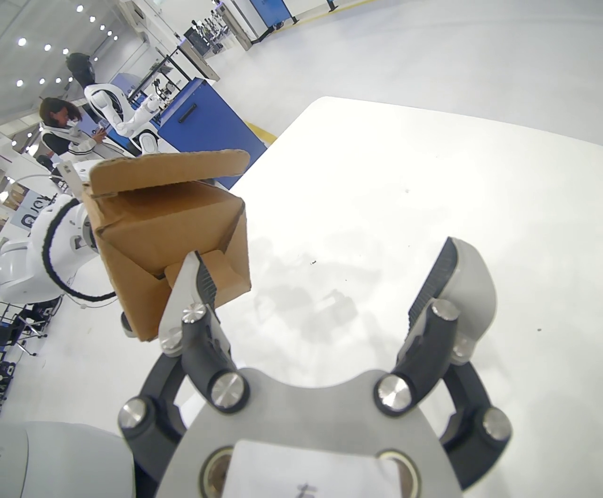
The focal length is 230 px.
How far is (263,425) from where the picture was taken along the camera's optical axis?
0.170ft

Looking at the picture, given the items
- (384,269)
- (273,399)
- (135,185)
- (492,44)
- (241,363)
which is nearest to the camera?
(273,399)

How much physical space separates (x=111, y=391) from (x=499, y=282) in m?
2.845

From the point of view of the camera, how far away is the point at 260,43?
15.862 ft

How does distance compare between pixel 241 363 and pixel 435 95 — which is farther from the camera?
pixel 435 95

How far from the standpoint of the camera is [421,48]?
1.794m

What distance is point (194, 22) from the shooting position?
4.559 metres

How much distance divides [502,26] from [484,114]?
91.3 cm

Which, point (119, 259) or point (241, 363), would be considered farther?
point (241, 363)

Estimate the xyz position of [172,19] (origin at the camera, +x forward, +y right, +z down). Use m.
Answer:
(4.503, -2.988, -4.724)

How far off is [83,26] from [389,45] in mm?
6394

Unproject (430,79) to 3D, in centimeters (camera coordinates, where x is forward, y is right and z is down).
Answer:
(156.3, 84.5, -111.0)

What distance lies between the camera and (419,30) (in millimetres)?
1953

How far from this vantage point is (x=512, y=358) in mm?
224

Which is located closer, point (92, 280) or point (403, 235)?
point (403, 235)

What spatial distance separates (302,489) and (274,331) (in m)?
0.364

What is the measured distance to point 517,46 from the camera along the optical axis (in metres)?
1.296

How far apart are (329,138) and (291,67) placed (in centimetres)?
337.1

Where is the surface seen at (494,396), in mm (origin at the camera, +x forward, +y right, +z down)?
(217, 185, 159)

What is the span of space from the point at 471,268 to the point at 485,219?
29.3 cm

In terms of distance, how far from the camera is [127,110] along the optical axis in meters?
2.050

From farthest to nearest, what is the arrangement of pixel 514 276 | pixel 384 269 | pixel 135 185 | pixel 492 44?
pixel 492 44, pixel 384 269, pixel 514 276, pixel 135 185

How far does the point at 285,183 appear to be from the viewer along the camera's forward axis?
59.1 cm
